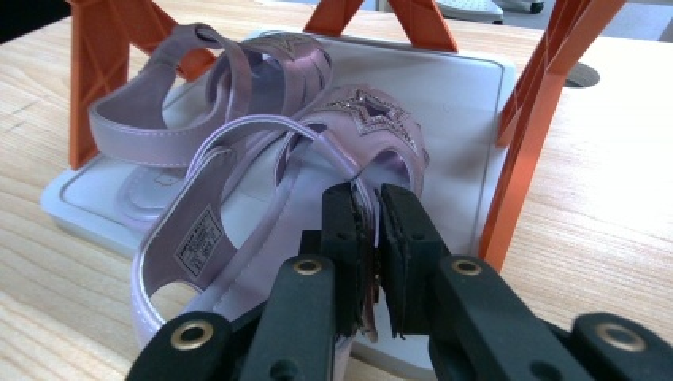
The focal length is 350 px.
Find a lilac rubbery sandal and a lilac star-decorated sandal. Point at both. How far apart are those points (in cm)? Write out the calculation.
Lilac rubbery sandal: at (267, 76), depth ≈ 21.1 cm
Lilac star-decorated sandal: at (354, 143), depth ≈ 11.7 cm
Difference in the image plane ≈ 7.2 cm
Depth difference = 21.1 - 11.7 = 9.4 cm
Straight-line distance = sqrt(difference in the image plane^2 + depth difference^2) = sqrt(7.2^2 + 9.4^2) = 11.8 cm
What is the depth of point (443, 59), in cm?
28.3
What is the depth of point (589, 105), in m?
0.250
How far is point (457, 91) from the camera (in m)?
0.251
